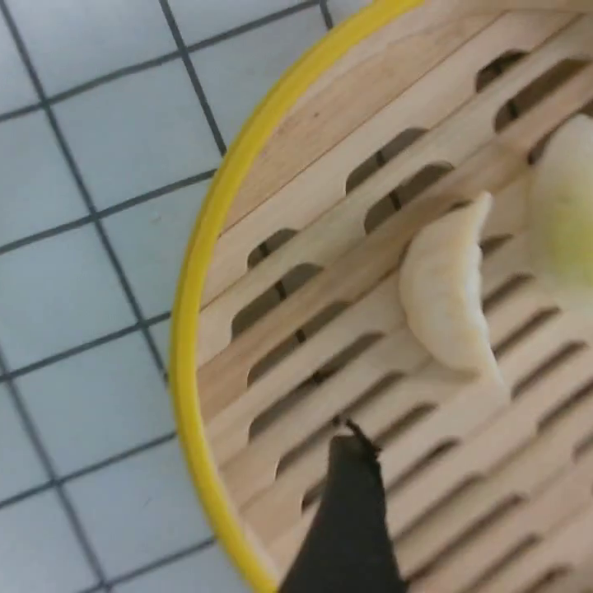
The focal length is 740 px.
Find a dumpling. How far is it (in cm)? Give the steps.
Position in the image: (441, 278)
Opposite edges: (444, 215), (452, 369)
Span in pixels = √((452 - 444)² + (369 - 215)²) = 154 px
True span ≈ 4.9 cm
Depth = focal length × true span / span in pixels = 740 × 4.9 / 154 = 23.5 cm
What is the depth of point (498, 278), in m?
0.240
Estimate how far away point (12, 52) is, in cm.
24.7
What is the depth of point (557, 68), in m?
0.243
